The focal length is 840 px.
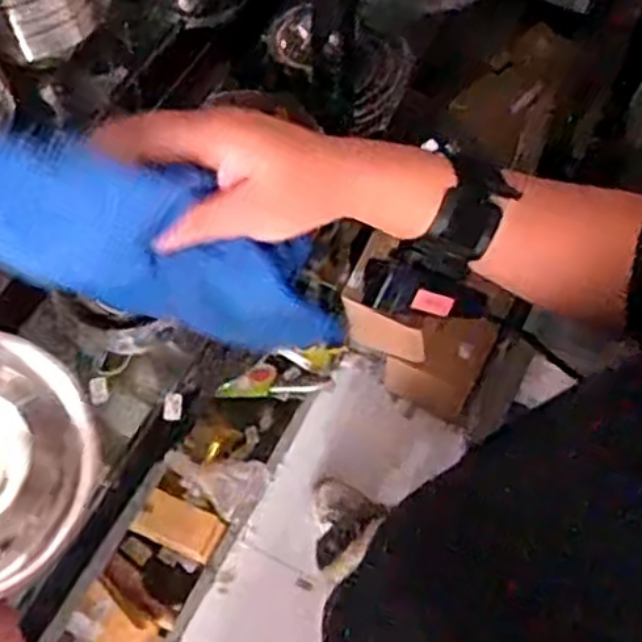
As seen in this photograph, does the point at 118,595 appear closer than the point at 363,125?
No

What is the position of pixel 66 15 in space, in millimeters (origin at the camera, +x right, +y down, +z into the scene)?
(-193, -232, 634)

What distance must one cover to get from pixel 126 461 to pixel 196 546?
7.55 inches

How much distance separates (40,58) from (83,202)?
0.287 meters

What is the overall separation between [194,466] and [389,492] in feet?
1.344

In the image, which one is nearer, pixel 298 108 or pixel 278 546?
pixel 298 108

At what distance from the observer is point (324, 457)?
1601mm

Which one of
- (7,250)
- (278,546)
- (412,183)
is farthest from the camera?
(278,546)

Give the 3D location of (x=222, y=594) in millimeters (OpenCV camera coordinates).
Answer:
(-166, 460, 1453)

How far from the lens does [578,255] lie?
481 millimetres

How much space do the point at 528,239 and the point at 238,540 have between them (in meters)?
1.125

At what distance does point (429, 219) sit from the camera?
0.461 metres

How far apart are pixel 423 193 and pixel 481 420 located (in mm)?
1111

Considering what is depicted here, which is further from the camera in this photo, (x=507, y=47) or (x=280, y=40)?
(x=507, y=47)

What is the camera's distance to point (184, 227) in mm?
431

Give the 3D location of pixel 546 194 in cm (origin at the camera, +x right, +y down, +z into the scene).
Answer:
(13.0, -7.3, 48.0)

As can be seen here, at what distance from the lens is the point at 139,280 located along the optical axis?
43.9 cm

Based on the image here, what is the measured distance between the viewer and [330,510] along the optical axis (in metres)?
1.423

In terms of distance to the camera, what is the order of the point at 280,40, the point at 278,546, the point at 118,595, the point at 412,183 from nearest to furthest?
the point at 412,183 → the point at 280,40 → the point at 118,595 → the point at 278,546

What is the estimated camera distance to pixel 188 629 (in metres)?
1.412

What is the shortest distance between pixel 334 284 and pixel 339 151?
7.8cm

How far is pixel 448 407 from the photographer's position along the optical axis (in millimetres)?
1531

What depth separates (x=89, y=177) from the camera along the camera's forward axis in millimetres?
402
